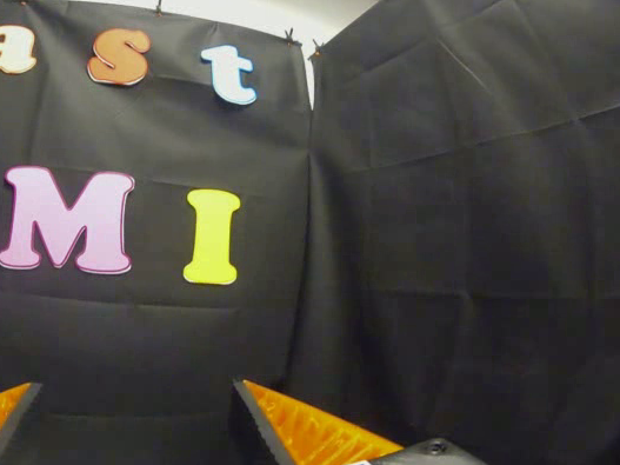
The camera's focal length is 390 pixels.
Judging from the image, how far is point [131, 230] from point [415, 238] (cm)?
Around 76.0 cm
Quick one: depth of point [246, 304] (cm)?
Around 112.3 cm
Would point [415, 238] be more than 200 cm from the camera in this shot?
Nope
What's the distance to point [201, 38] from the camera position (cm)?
Around 124.4 cm
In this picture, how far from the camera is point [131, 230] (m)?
Around 0.959 m
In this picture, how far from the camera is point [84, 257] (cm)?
Around 86.6 cm
